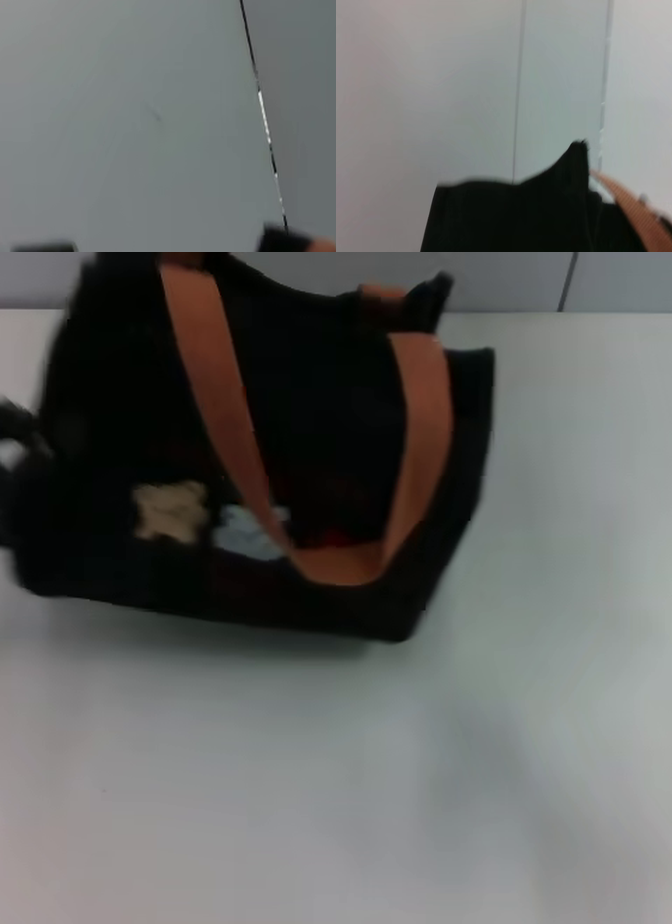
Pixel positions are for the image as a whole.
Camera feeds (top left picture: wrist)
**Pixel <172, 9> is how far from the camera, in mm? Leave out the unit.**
1079

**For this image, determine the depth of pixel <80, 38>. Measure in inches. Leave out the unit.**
40

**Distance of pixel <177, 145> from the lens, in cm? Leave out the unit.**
104

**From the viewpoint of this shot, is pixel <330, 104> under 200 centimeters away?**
Yes

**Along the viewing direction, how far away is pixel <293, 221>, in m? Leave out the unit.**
1.05

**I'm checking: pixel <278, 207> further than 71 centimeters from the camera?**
Yes

